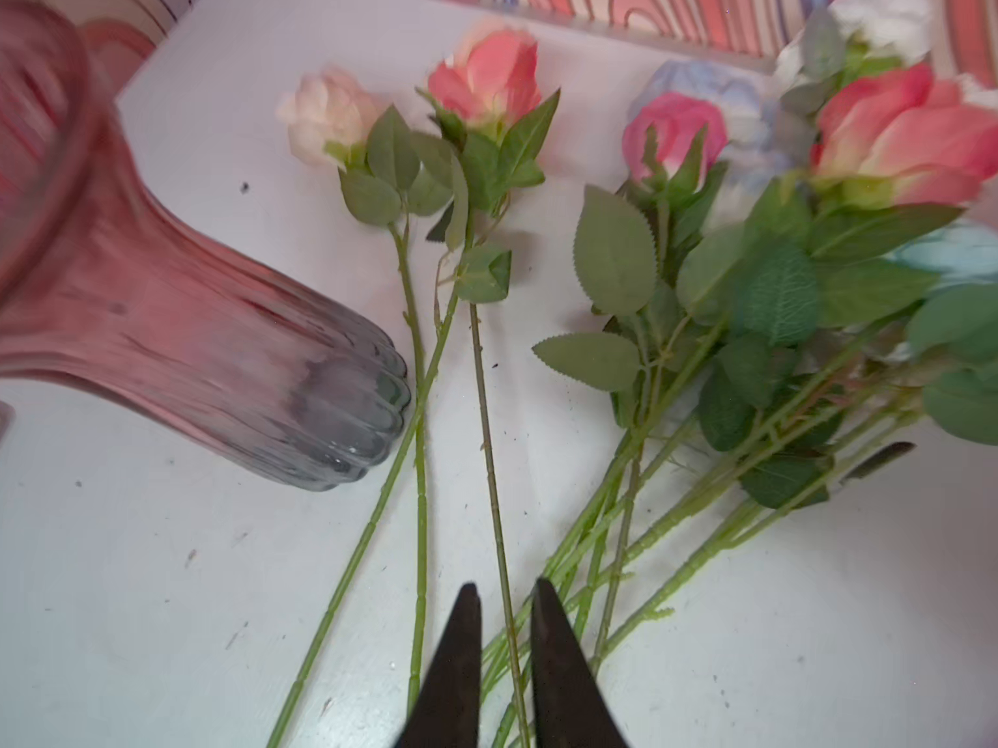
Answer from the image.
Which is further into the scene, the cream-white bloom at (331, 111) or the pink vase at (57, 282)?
The cream-white bloom
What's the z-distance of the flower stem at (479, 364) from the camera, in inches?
11.4 inches
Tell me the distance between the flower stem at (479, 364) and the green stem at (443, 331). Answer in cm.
3.3 centimeters
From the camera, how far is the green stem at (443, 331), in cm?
29.8 centimeters
